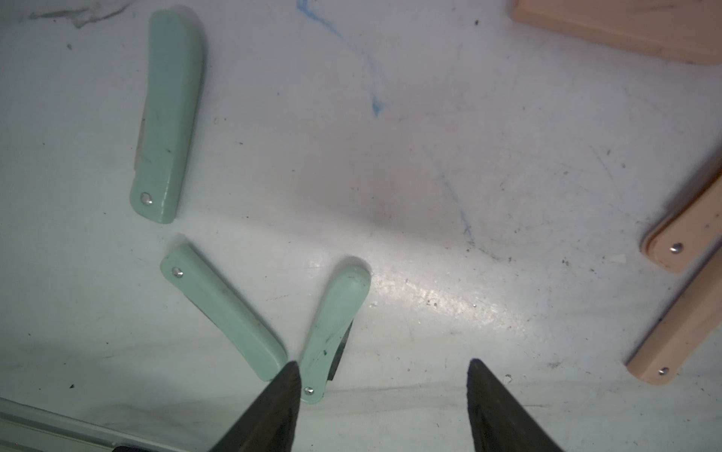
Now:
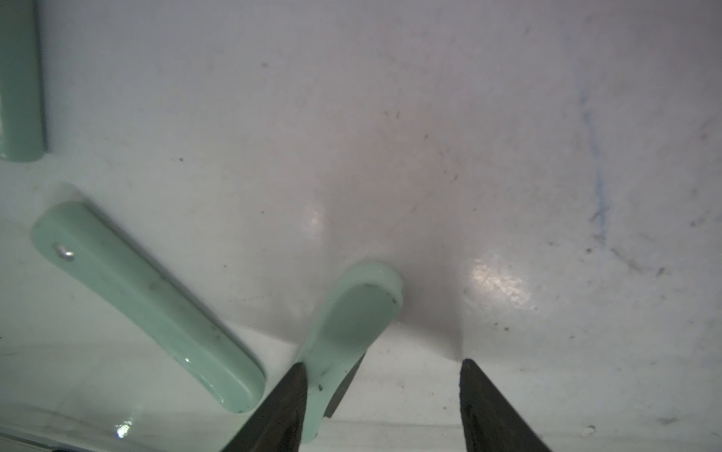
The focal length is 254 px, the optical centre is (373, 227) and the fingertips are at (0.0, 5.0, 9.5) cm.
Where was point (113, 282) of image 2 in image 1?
[202, 289]
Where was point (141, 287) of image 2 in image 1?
[218, 291]
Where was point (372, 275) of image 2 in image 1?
[351, 271]
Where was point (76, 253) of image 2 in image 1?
[185, 272]
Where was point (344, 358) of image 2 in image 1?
[339, 327]
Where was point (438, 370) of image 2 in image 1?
[400, 339]
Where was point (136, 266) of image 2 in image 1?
[214, 280]
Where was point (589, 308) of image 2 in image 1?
[479, 285]
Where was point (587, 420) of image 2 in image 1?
[504, 370]
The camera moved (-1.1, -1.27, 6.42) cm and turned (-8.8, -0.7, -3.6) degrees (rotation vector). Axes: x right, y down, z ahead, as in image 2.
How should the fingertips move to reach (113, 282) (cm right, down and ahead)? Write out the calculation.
In image 1: (202, 289)
Lens distortion: small
Without the rotation = (202, 289) rotated by (8.8, 0.7, 3.6) degrees = (208, 238)
Shift in x = 208 − 113 = 95 px
Pixels from centre = 208 − 373 = -165 px
Depth = (focal length × move right − pixels from centre × move ahead) ÷ shift = (254 × (-1.1) − (-165) × 6.42) ÷ 95 = (-279.4 − (-1059.3)) ÷ 95 = 779.9 ÷ 95 = 8.2 cm
Right of the camera = (x − centre x) × depth ÷ focal length = (113 − 373) × 8.2 ÷ 254 = -8.4 cm
Down from the camera = (y − centre y) × depth ÷ focal length = (282 − 227) × 8.2 ÷ 254 = 1.8 cm
Offset = (right, down, depth) − fingertips = (-8.4, 1.8, 8.2) − (0.0, 5.0, 9.5) = (-8.4, -3.2, -1.3) cm
Between the fingers? no
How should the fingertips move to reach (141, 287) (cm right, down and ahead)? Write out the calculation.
In image 1: (218, 291)
Lens distortion: small
Without the rotation = (218, 291) rotated by (8.8, 0.7, 3.6) degrees = (223, 241)
Shift in x = 223 − 141 = 82 px
Pixels from centre = 223 − 373 = -150 px
Depth = (focal length × move right − pixels from centre × move ahead) ÷ shift = (254 × (-1.1) − (-150) × 6.42) ÷ 82 = (-279.4 − (-963)) ÷ 82 = 683.6 ÷ 82 = 8.3 cm
Right of the camera = (x − centre x) × depth ÷ focal length = (141 − 373) × 8.3 ÷ 254 = -7.6 cm
Down from the camera = (y − centre y) × depth ÷ focal length = (287 − 227) × 8.3 ÷ 254 = 2.0 cm
Offset = (right, down, depth) − fingertips = (-7.6, 2.0, 8.3) − (0.0, 5.0, 9.5) = (-7.6, -3.0, -1.2) cm
Between the fingers? no
